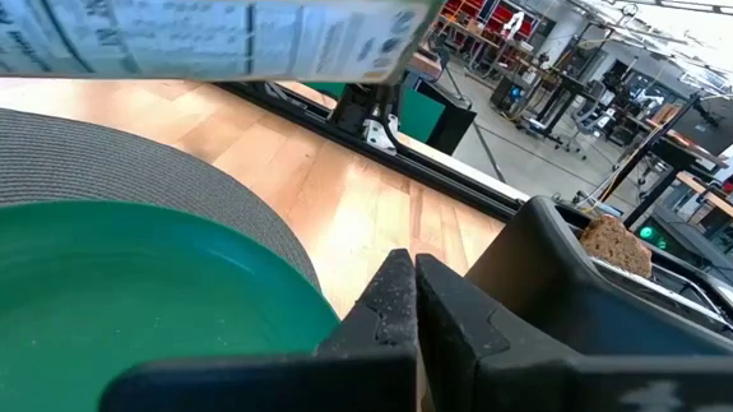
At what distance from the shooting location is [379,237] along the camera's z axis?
0.463 meters

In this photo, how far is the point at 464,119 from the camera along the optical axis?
2.475 meters

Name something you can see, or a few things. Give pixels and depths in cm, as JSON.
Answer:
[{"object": "brown toast slice", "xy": [613, 241], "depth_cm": 29.1}]

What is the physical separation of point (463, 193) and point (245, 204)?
1.213 feet

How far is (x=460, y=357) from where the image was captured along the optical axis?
69 millimetres

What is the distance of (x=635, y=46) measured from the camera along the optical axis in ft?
14.263

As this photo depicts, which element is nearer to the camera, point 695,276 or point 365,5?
point 365,5

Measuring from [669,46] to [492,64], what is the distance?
71.05 inches

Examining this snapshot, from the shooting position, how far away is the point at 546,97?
15.930 ft

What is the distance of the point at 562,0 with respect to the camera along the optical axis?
4618 millimetres

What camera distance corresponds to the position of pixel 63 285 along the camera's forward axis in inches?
9.50

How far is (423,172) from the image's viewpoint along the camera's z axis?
0.640m

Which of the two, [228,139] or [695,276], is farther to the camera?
[228,139]

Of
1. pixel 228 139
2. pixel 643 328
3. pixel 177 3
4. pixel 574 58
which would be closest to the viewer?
pixel 177 3

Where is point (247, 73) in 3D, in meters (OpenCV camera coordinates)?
(-0.046, -0.052, 0.163)

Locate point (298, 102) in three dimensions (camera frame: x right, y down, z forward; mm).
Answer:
(-102, -157, 633)

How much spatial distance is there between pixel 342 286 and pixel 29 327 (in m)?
0.216

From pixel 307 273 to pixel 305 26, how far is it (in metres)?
0.245
